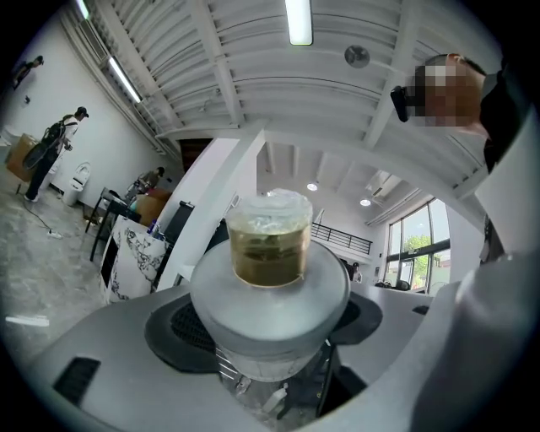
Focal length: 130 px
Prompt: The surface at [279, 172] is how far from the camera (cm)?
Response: I'd say 785.2 centimeters.

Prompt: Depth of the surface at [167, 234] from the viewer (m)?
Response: Its depth is about 1.412 meters.

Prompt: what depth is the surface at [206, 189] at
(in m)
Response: Somewhere near 1.273 meters.

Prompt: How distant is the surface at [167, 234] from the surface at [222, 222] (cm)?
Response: Roughly 81.1 centimeters in a straight line.

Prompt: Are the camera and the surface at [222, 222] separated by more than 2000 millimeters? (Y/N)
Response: N

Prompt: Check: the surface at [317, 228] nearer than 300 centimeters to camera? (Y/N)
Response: N

